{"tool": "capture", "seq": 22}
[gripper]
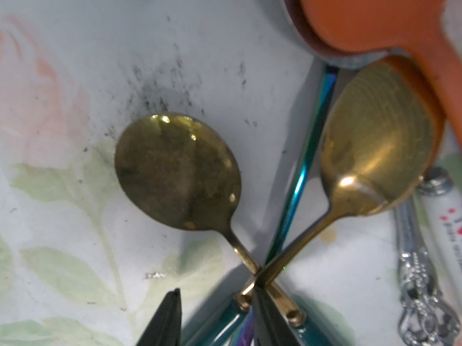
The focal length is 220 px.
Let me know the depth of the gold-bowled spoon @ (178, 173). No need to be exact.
Depth: 0.08 m.
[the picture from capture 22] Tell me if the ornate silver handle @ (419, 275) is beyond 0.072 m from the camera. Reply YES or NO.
YES
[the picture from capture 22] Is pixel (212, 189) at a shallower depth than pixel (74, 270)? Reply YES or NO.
YES
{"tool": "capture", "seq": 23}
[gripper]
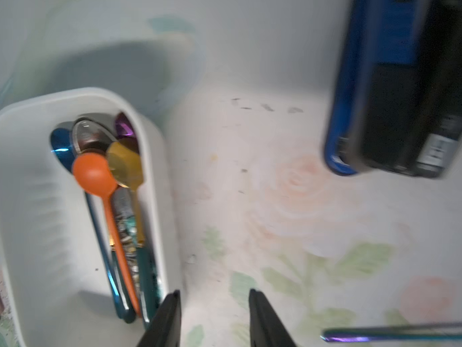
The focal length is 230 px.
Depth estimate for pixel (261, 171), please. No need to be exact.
I'd estimate 0.23 m.
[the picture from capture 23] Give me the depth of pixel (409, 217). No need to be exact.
Approximately 0.22 m.
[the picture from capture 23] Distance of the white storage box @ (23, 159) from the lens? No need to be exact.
The white storage box @ (23, 159) sits about 0.21 m away.
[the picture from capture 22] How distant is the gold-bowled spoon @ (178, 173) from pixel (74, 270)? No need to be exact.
Close to 0.08 m.
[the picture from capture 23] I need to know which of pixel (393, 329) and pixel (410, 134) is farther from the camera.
I think pixel (393, 329).
